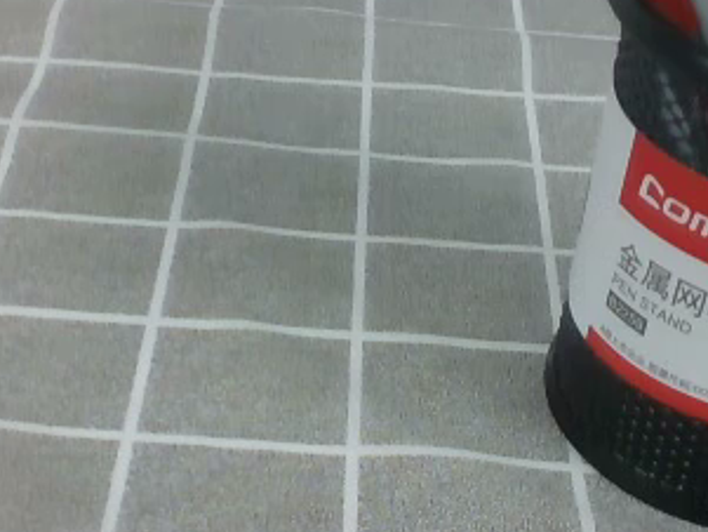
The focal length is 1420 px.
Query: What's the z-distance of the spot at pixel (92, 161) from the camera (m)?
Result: 0.391 meters
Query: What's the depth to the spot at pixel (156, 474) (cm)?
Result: 29.9 centimeters
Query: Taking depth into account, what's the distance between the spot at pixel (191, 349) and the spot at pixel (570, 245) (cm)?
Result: 10.5 centimeters
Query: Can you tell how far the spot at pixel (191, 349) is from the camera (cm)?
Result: 33.2 centimeters
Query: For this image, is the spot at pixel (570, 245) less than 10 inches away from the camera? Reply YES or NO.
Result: NO
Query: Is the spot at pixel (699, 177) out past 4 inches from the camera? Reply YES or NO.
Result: YES
